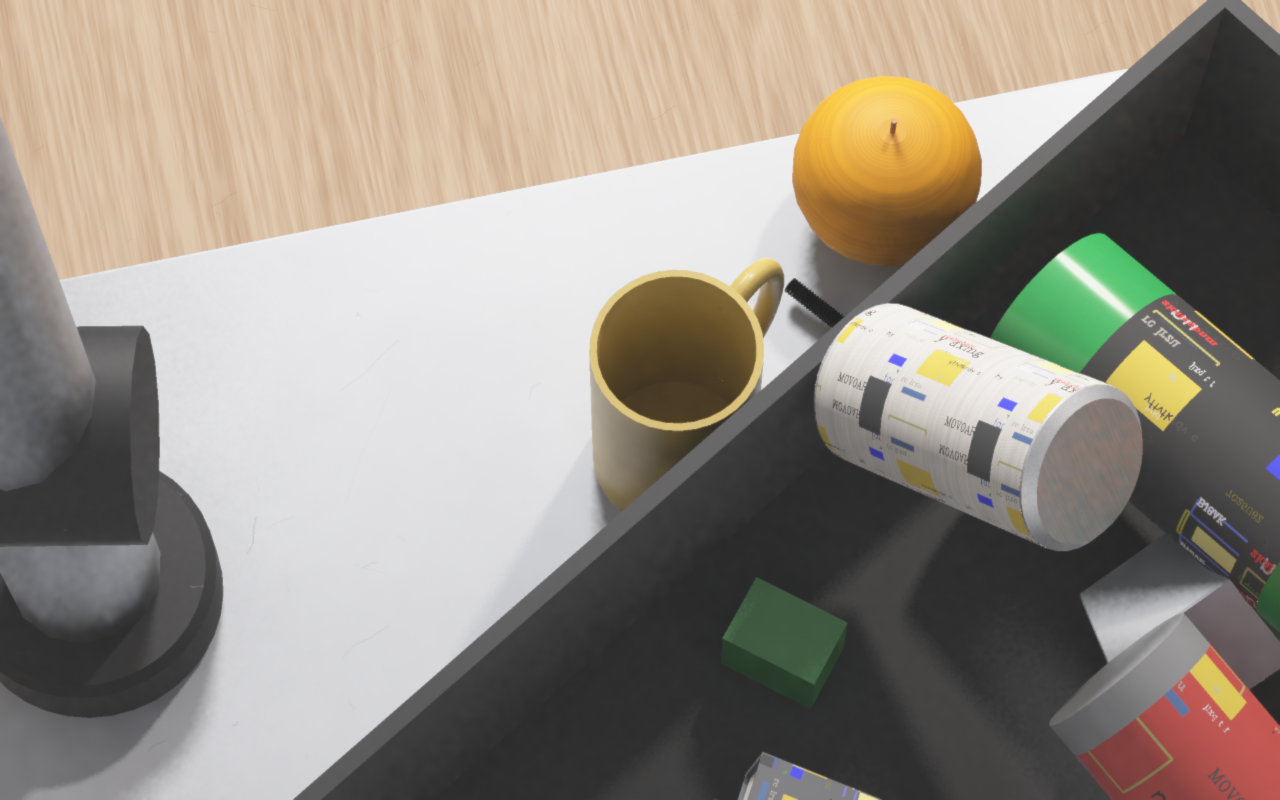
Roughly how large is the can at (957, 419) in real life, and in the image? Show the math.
True span ≈ 13.3 cm
Edge pixels: (820, 366), (1133, 487)
Apparent span = √((1133 - 820)² + (487 - 366)²) = 336 px
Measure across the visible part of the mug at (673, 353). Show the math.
True span ≈ 10.2 cm
Edge pixels: (592, 425), (777, 262)
Apparent span = √((777 - 592)² + (425 - 262)²) = 247 px
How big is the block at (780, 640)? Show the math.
True span ≈ 4.5 cm
Edge pixels: (734, 617), (832, 667)
Apparent span = √((832 - 734)² + (667 - 617)²) = 110 px
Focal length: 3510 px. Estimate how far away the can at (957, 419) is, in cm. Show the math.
Distance from the camera = focal length × true span / apparent span = 3510 × 13.3 / 336 = 138.9 cm
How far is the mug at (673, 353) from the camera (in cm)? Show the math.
Distance from the camera = focal length × true span / apparent span = 3510 × 10.2 / 247 = 144.9 cm
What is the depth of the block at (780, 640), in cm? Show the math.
Distance from the camera = focal length × true span / apparent span = 3510 × 4.5 / 110 = 143.6 cm
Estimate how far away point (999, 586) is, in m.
1.48
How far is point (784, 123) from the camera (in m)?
2.33
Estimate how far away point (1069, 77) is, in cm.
234.3
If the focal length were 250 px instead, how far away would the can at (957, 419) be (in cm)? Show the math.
Distance from the camera = focal length × true span / apparent span = 250 × 13.3 / 336 = 9.9 cm
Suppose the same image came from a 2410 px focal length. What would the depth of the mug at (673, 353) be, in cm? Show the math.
Distance from the camera = focal length × true span / apparent span = 2410 × 10.2 / 247 = 99.5 cm
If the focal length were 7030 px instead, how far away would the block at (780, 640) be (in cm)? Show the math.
Distance from the camera = focal length × true span / apparent span = 7030 × 4.5 / 110 = 287.6 cm
